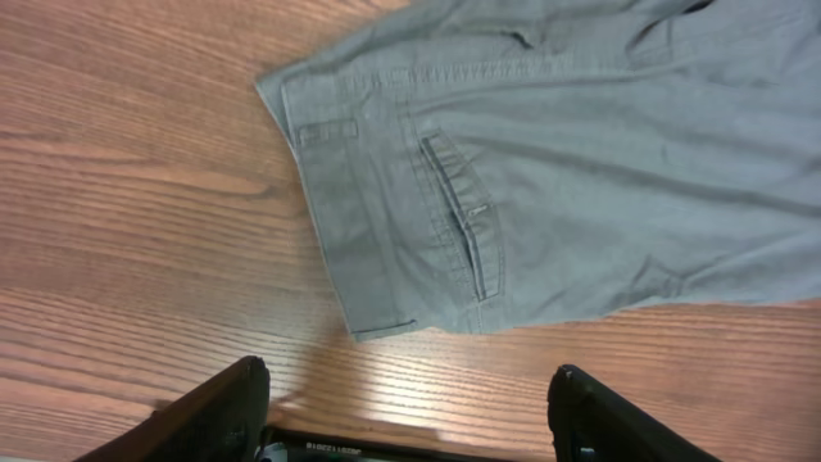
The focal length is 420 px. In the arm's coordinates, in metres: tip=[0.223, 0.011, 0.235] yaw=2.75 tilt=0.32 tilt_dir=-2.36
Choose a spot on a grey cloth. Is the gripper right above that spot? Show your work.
Grey cloth: at (557, 149)
Going straight down, the gripper lands at: (373, 223)
Offset right in the image ≈ 0.153 m
Offset up in the image ≈ 0.060 m
Image right, in the arm's axes = (cos(yaw), sin(yaw)) = (cos(2.75), sin(2.75)) = (-0.924, 0.382)
Image up, in the arm's axes = (-sin(yaw), cos(yaw)) = (-0.382, -0.924)
Move = offset right × image right + offset up × image up = 0.153 × (-0.924, 0.382) + 0.060 × (-0.382, -0.924) = (-0.164, 0.003) m
Target = tip + move = (0.223, 0.011) + (-0.164, 0.003) = (0.059, 0.014) m
Distance to move = √((-0.164)² + 0.003²) = 0.164 m
Lined up (within 0.02 m)? 0.164 ≥ 0.02, so no
